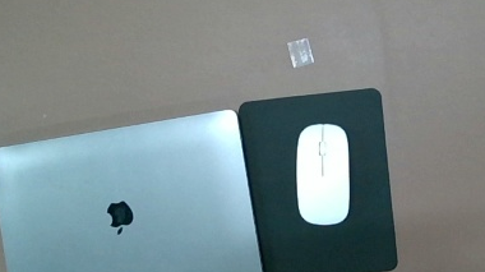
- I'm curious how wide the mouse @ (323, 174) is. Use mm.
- 59 mm.
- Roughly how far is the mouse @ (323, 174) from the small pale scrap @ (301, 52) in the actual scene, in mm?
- 138 mm.
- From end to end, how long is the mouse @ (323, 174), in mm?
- 114 mm.
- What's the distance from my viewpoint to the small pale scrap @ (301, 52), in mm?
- 556 mm.
